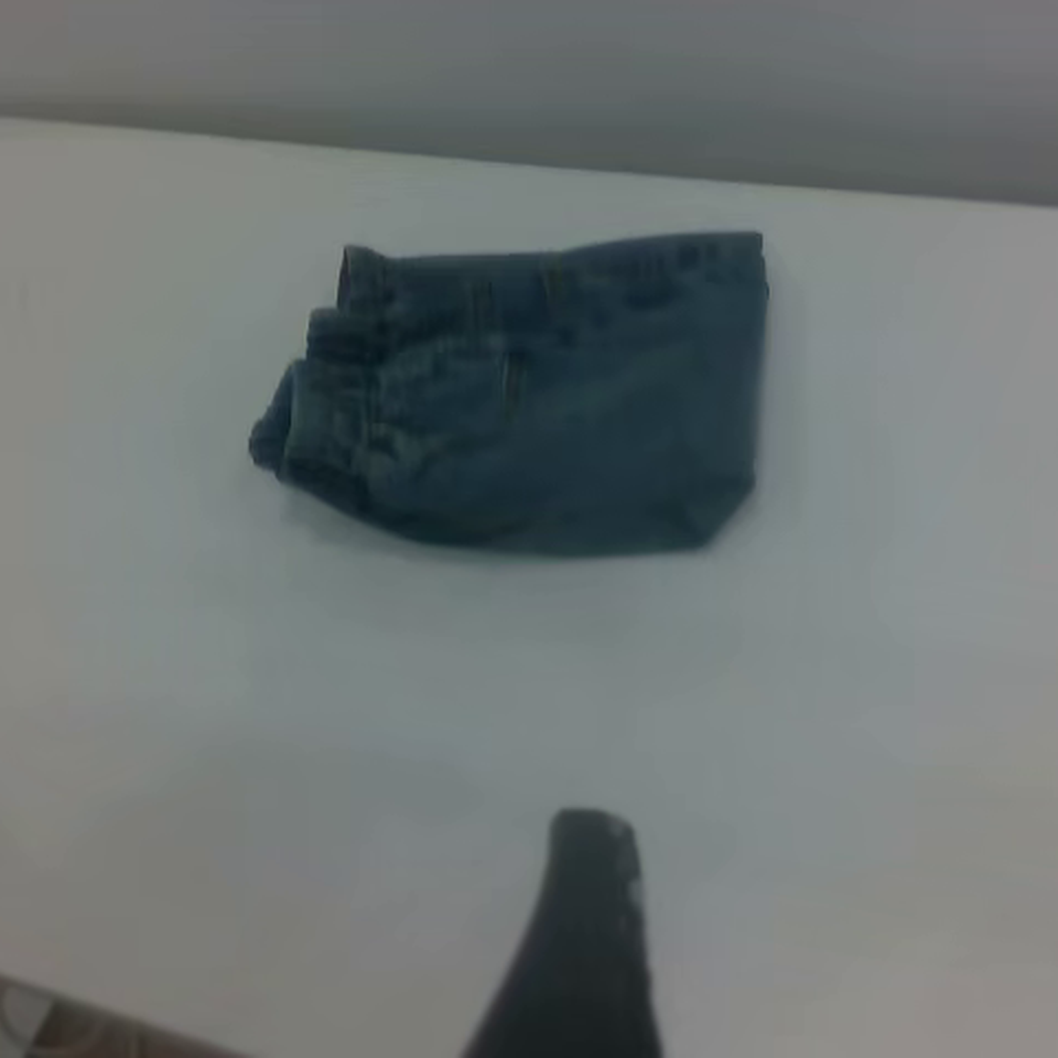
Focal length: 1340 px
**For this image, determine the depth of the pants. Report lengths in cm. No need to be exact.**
71 cm, roughly.

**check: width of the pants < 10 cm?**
no

